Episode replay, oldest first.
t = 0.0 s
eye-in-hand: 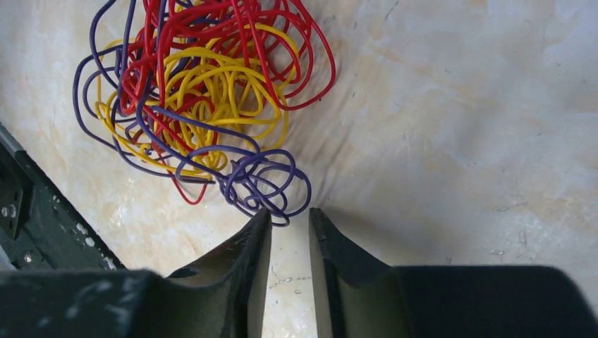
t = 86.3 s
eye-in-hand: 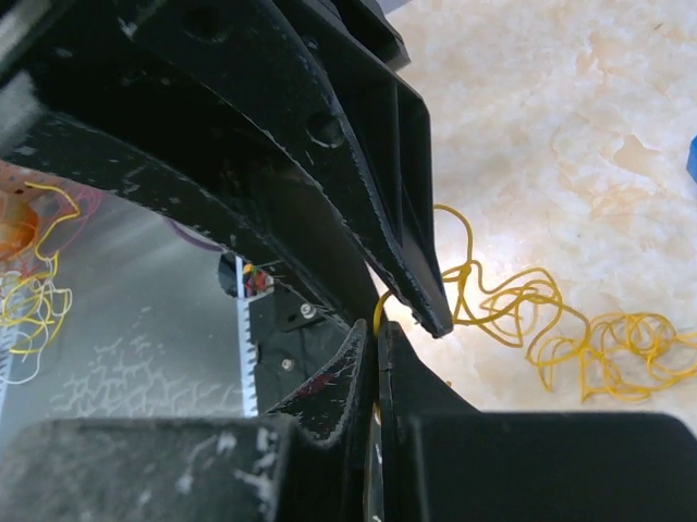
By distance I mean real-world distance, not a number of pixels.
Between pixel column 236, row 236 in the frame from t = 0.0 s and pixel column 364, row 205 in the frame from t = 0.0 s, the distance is 6.3 cm.
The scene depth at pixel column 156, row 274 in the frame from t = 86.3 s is 55.7 cm.
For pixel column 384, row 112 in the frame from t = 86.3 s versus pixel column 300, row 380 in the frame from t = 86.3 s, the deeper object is pixel column 300, row 380 in the frame from t = 86.3 s.
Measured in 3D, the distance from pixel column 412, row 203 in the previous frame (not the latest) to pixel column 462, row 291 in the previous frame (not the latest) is 10.2 cm.
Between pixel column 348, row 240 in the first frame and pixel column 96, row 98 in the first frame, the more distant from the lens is pixel column 96, row 98 in the first frame.
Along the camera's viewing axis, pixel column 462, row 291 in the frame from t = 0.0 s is 3.2 cm out.
